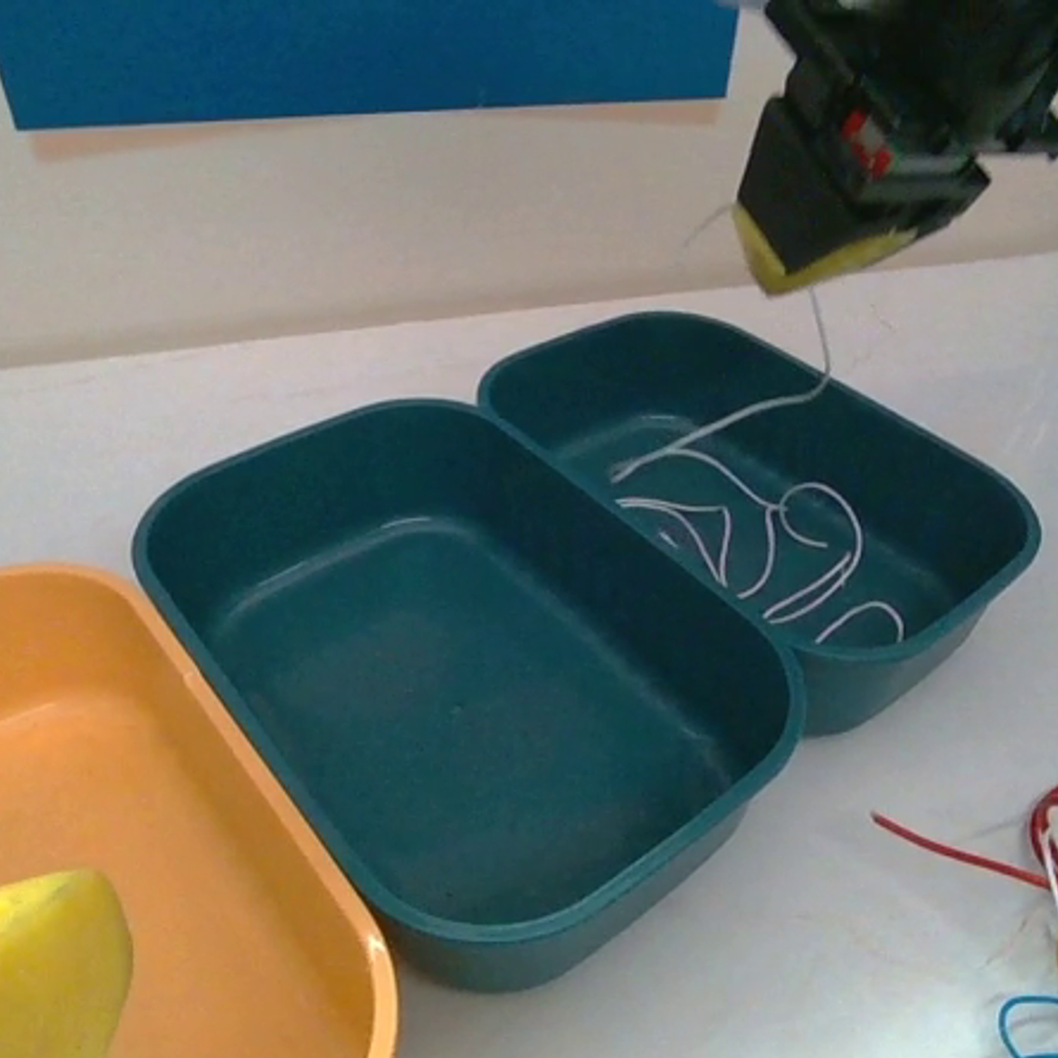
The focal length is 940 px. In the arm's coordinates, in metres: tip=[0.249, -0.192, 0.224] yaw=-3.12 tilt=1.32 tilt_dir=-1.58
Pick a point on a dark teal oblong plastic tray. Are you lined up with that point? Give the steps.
Dark teal oblong plastic tray: pixel (514, 714)
Spot straight below the gripper: below the image
Error right in the image ≈ -0.010 m
Error up in the image ≈ 0.200 m
Image right, in the arm's axes = (cos(yaw), sin(yaw)) = (cos(-3.12), sin(-3.12)) = (-1.000, -0.022)
Image up, in the arm's axes = (-sin(yaw), cos(yaw)) = (0.022, -1.000)
Move = error right × image right + error up × image up = -0.010 × (-1.000, -0.022) + 0.200 × (0.022, -1.000) = (0.014, -0.200) m
New position = tip + move = (0.249, -0.192) + (0.014, -0.200) = (0.263, -0.392) m
Distance to move = √(0.014² + (-0.200)²) = 0.200 m
Lined up (within 0.02 m)? 0.200 ≥ 0.02, so no
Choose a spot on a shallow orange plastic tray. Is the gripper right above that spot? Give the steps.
Shallow orange plastic tray: pixel (17, 726)
Spot straight below the gripper: below the image
Error right in the image ≈ -0.196 m
Error up in the image ≈ 0.180 m
Image right, in the arm's axes = (cos(yaw), sin(yaw)) = (cos(-3.12), sin(-3.12)) = (-1.000, -0.022)
Image up, in the arm's axes = (-sin(yaw), cos(yaw)) = (0.022, -1.000)
Move = error right × image right + error up × image up = -0.196 × (-1.000, -0.022) + 0.180 × (0.022, -1.000) = (0.200, -0.176) m
New position = tip + move = (0.249, -0.192) + (0.200, -0.176) = (0.449, -0.368) m
Distance to move = √(0.200² + (-0.176)²) = 0.266 m
Lined up (within 0.02 m)? 0.266 ≥ 0.02, so no
